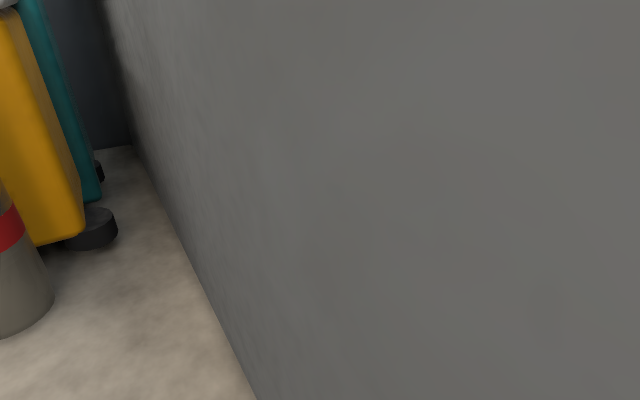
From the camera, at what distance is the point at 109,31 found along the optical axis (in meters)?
1.78

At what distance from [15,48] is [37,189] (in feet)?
1.52

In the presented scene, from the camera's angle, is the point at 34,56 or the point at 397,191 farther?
the point at 34,56

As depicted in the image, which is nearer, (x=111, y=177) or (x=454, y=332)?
(x=454, y=332)

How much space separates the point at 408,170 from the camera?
236 mm

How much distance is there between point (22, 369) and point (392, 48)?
4.501 ft

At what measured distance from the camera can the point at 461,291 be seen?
22.4 centimetres

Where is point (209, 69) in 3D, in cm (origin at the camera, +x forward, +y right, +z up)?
(54.6, -17.4, 20.6)

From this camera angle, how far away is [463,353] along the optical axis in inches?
9.34

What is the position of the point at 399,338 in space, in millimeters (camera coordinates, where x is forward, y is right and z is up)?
(297, 68, -119)

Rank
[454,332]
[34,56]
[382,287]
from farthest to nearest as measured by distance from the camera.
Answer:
[34,56] → [382,287] → [454,332]

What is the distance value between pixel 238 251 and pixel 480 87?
598 mm

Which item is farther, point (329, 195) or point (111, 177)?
point (111, 177)

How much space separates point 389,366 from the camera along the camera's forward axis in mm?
323

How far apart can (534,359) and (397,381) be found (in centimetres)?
15.6

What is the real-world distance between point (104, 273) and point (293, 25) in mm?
1436

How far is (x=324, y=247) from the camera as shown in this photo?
1.220ft

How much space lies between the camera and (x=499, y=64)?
6.53 inches

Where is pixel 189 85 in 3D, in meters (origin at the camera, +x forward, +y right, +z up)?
(0.680, -0.256, 0.225)

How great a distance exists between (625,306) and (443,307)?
0.11 meters

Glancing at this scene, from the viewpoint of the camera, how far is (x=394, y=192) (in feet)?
0.83

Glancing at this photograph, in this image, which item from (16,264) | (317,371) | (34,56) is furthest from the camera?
(34,56)

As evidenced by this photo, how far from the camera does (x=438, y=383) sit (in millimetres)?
269
